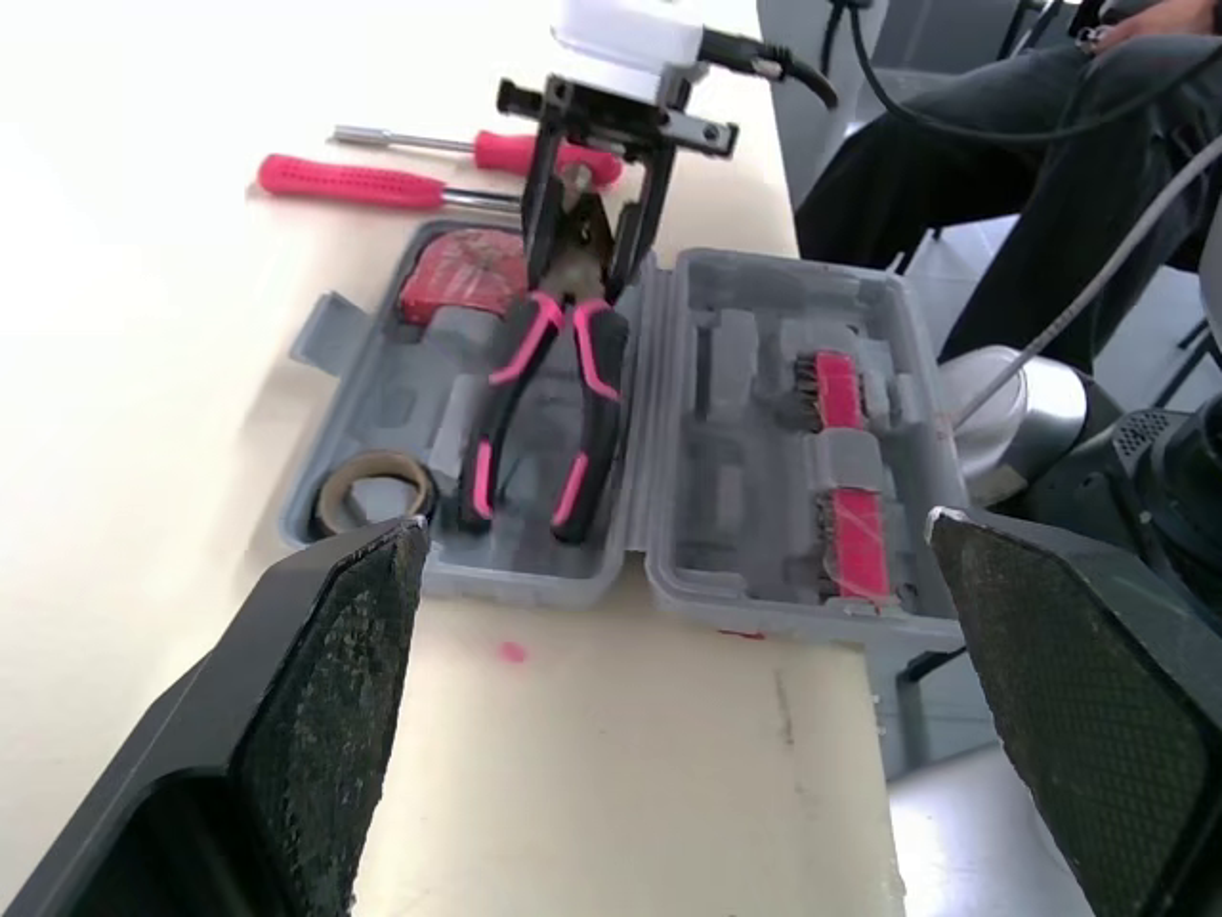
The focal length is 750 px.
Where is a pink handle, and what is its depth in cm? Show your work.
Position in the image: (287, 176)
Endpoints: (258, 172), (442, 197)
Span in the image = √((442 - 258)² + (197 - 172)²) = 186 px
Physical span ≈ 10.3 cm
Depth = focal length × physical span / span in the image = 750 × 10.3 / 186 = 41.5 cm
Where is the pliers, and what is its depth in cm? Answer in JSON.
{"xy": [569, 285], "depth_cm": 30.3}
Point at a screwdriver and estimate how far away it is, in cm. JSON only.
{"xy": [506, 153], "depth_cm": 43.1}
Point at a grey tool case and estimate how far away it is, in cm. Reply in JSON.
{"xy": [722, 472], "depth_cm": 28.5}
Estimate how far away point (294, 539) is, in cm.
25.5
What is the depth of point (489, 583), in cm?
24.8
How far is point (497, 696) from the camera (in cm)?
23.7
